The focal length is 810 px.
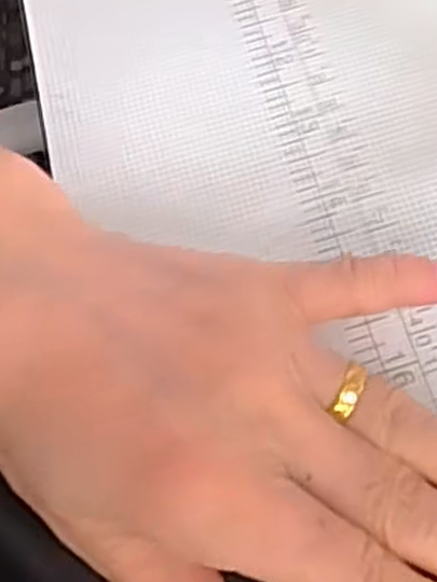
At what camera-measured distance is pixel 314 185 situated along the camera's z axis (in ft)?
0.738

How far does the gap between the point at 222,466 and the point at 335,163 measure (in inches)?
3.83

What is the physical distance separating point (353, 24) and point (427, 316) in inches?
3.74

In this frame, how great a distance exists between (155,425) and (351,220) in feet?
0.282

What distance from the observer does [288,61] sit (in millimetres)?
239

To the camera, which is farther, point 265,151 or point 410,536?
point 265,151

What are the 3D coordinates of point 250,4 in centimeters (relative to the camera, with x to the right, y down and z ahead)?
(1.0, -9.0, 24.7)

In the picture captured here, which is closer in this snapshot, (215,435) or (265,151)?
(215,435)

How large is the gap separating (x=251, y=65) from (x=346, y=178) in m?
0.048

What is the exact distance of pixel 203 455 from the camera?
6.48 inches

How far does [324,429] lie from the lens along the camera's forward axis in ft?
0.591

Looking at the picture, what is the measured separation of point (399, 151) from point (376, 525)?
0.330 ft

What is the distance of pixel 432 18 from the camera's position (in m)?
0.238

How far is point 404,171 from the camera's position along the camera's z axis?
22.4 cm

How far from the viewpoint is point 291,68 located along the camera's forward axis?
0.782 feet

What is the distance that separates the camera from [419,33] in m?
0.238

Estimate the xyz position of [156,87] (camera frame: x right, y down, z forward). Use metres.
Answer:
(-0.019, -0.062, 0.246)

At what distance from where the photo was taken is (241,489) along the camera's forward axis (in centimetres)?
16.6

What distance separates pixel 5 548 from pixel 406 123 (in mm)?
224

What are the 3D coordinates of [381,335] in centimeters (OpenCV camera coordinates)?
(4.2, 1.1, 21.0)
